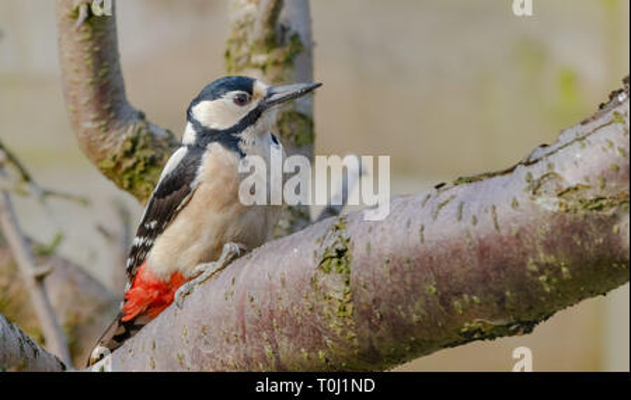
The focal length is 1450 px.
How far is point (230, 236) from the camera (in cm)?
69.4
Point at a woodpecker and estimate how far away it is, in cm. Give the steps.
Pixel: (201, 202)
Endpoints: (94, 362), (262, 84)
Size in the image = sqrt((262 - 94)**2 + (362 - 84)**2) = 325 px
Actual size ~ 16.0 cm
Distance from the camera = focal length * actual size / size in the image = 1450 * 16.0 / 325 = 71.4 cm
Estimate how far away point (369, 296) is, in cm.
51.7
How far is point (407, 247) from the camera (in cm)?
50.2
